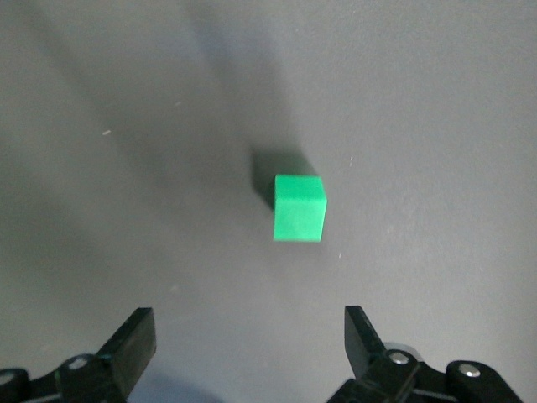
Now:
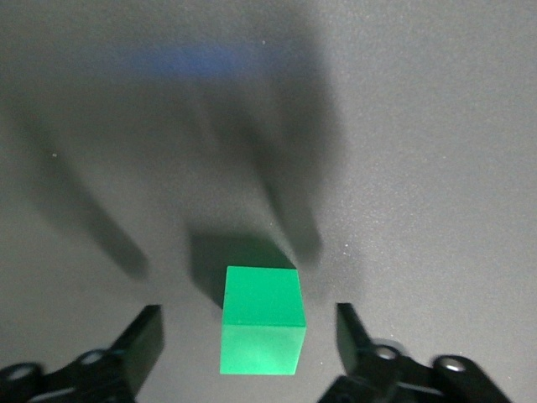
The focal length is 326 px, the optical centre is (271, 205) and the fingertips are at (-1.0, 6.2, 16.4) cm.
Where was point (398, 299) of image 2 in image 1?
[391, 200]
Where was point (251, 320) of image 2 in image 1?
[293, 198]
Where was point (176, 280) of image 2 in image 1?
[241, 188]
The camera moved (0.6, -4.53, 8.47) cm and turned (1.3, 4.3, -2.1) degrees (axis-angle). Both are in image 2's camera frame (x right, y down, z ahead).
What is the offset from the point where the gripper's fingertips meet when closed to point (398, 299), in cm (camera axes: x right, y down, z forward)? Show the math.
Match in image 1: (391, 200)
Lens distortion: small
Corrected for the turn = (391, 200) rotated by (-1.3, -4.3, 2.1) degrees = (364, 211)
Disparity in y = 211 - 299 = -88 px
Pixels from centre = 211 - 205 = 6 px
Depth = (focal length * move down - pixels from centre * move ahead) / disparity = (326 * (-4.53) - 6 * 8.47) / (-88) = (-1476.78 - 50.82) / (-88) = -1527.6 / (-88) = 17.4 cm
Right of the camera = (x - centre x) * depth / focal length = (398 - 271) * 17.4 / 326 = 6.8 cm
Down from the camera = (y - centre y) * depth / focal length = (299 - 205) * 17.4 / 326 = 5.0 cm
Offset = (right, down, depth) - fingertips = (6.8, 5.0, 17.4) - (-1.0, 6.2, 16.4) = (7.8, -1.2, 1.0) cm
Between the fingers? no
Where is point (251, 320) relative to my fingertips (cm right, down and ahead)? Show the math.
Match in image 1: (293, 198)
Lens distortion: small
Corrected for the turn = (293, 198) rotated by (-1.3, -4.3, 2.1) degrees = (269, 206)
Disparity in y = 206 - 320 = -114 px
Pixels from centre = 206 - 205 = 1 px
Depth = (focal length * move down - pixels from centre * move ahead) / disparity = (326 * (-4.53) - 1 * 8.47) / (-114) = (-1476.78 - 8.47) / (-114) = -1485.25 / (-114) = 13.0 cm
Right of the camera = (x - centre x) * depth / focal length = (251 - 271) * 13.0 / 326 = -0.8 cm
Down from the camera = (y - centre y) * depth / focal length = (320 - 205) * 13.0 / 326 = 4.6 cm
Offset = (right, down, depth) - fingertips = (-0.8, 4.6, 13.0) - (-1.0, 6.2, 16.4) = (0.2, -1.6, -3.4) cm
Between the fingers? no
